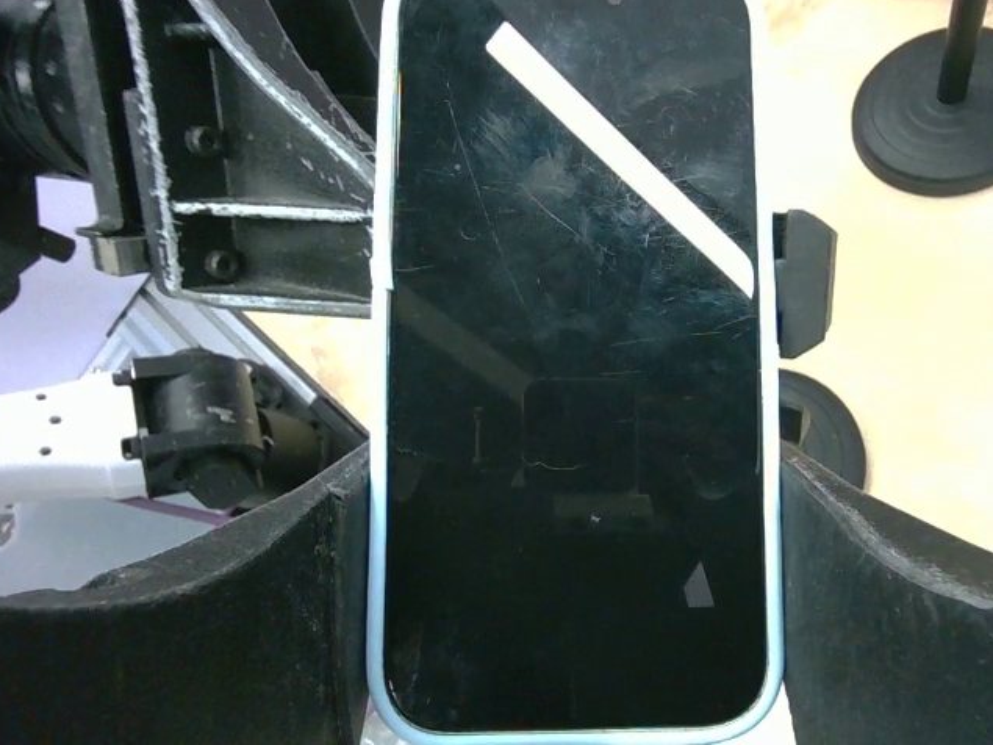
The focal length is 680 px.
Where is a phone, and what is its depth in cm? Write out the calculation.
Pixel: (576, 573)
Edge pixels: (383, 369), (776, 369)
Apparent size = 776 − 383 = 393 px
True size ≈ 7.0 cm
Depth = focal length × true size ÷ apparent size = 680 × 7.0 ÷ 393 = 12.1 cm
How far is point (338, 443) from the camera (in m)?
0.52
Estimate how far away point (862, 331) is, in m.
0.41
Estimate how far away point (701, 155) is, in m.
0.12
